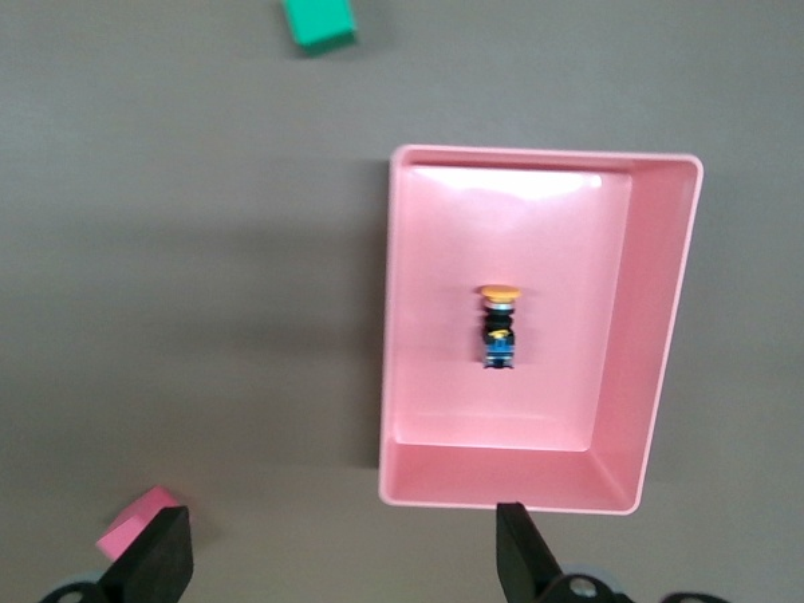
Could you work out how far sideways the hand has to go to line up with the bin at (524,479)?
Right: 0.163 m
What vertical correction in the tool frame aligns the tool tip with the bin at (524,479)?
Down: 0.140 m
